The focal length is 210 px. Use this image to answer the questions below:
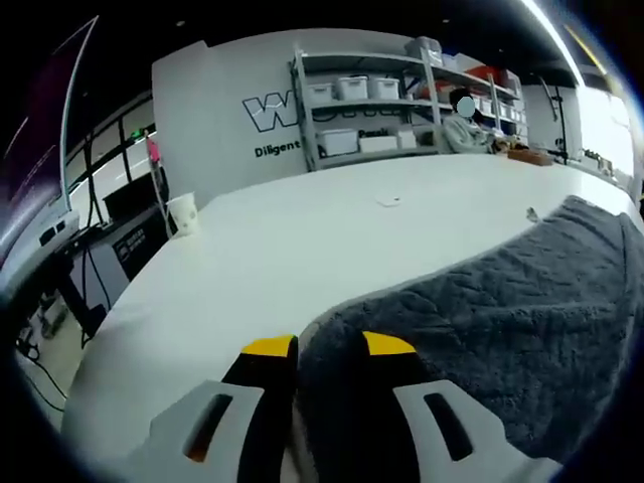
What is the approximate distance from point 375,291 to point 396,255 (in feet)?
0.19

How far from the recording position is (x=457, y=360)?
0.08m

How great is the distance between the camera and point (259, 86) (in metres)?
1.93

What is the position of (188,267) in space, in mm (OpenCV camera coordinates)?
(-198, 37, 261)

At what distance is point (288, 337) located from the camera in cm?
10.0

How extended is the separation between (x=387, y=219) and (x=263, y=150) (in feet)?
7.81

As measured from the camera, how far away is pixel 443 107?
6.249ft

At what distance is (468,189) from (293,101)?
8.012ft

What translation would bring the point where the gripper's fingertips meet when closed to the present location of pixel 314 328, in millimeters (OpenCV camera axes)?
(-5, 5, 5)

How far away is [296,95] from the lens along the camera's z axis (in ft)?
6.84

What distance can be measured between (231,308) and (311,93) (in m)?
2.21

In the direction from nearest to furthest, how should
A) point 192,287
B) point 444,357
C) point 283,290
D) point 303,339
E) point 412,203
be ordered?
point 444,357
point 303,339
point 283,290
point 192,287
point 412,203

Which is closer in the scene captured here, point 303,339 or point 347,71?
point 303,339

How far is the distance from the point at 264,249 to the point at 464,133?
1.70 m

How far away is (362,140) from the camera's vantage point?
2.10 meters

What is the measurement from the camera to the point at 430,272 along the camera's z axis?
6.72 inches

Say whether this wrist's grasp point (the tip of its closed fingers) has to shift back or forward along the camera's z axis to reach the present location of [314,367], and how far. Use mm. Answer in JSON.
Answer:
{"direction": "back", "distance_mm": 24}

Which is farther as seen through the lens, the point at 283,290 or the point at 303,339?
the point at 283,290

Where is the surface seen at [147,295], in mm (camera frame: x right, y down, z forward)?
(-242, 73, 207)

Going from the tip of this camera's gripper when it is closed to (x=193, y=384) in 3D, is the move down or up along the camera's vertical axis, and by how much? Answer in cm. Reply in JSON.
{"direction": "down", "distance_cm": 4.6}

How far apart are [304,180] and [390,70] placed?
2.65 meters

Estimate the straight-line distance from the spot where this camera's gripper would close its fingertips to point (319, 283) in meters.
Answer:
0.06

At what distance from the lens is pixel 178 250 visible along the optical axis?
0.33 meters

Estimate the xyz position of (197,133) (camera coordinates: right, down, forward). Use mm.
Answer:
(-1451, -1225, 1871)

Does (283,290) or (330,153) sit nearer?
(283,290)

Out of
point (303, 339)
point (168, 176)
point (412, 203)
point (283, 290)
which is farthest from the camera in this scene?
point (168, 176)

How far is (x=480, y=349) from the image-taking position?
0.08m
